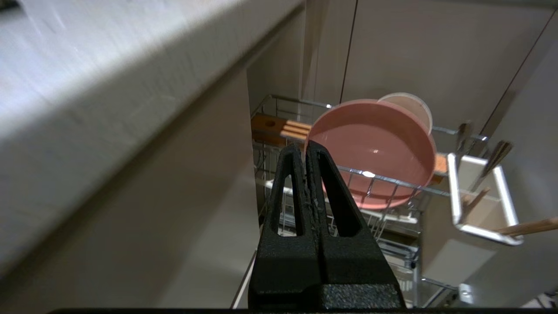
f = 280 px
how about the surface at column 507, row 282, is it farther than 12 in from the camera
Return a boolean.
True
How far are the surface at column 396, row 198 and the surface at column 292, row 131 from each other?
Roughly 8.5 in.
Tell me the distance from the viewpoint to the surface at column 292, row 131.
Roughly 21.0 in.
